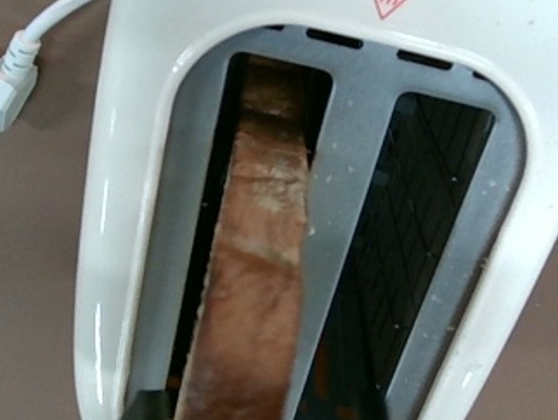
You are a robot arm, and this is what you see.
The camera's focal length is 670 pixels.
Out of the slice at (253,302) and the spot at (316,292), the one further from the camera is the spot at (316,292).
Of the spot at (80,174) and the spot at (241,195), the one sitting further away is the spot at (80,174).
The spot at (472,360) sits 8 inches from the camera.
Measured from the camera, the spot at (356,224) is 7 inches away.
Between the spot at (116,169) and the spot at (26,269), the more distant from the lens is the spot at (26,269).
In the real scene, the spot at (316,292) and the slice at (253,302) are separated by 3 inches, point to point.
